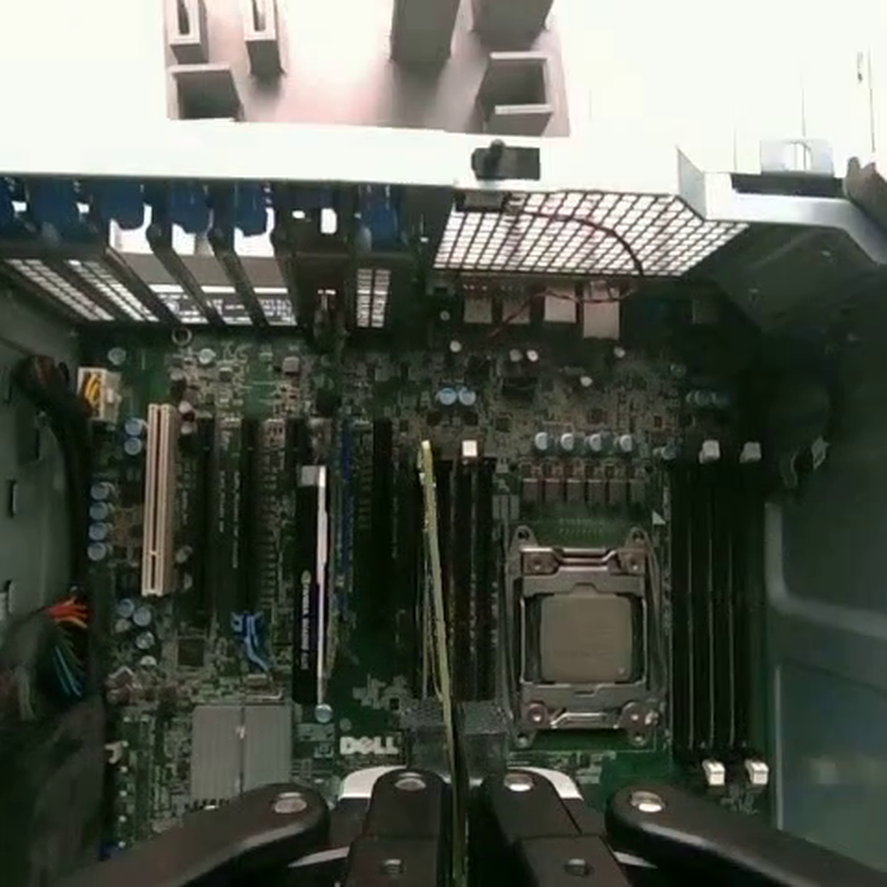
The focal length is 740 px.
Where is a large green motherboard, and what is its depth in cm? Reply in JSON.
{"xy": [248, 682], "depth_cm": 33.6}
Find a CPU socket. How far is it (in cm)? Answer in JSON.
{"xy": [584, 629], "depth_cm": 34.1}
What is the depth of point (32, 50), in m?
0.37
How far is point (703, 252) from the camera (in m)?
0.29
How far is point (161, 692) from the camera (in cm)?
33.2
